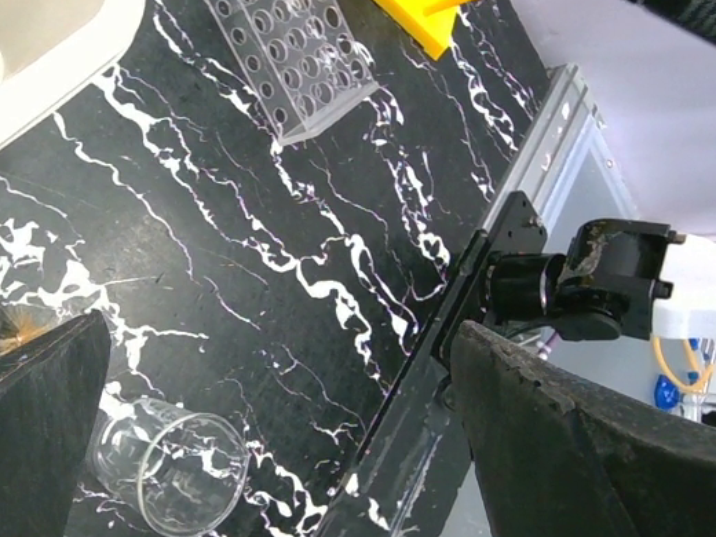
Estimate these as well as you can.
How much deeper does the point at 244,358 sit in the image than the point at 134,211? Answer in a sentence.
The point at 244,358 is farther by 5.2 centimetres.

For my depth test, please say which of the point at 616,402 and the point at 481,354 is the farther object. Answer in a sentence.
The farther one is the point at 481,354.

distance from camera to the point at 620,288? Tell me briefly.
Somewhere near 45.1 centimetres.

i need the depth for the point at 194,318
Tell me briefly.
Roughly 35.0 centimetres.

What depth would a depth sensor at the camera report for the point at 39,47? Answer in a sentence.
I'd estimate 21.5 centimetres.

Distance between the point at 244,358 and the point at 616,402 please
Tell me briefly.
roughly 30.2 centimetres

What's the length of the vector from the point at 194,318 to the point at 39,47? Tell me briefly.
Somewhere around 18.0 centimetres.

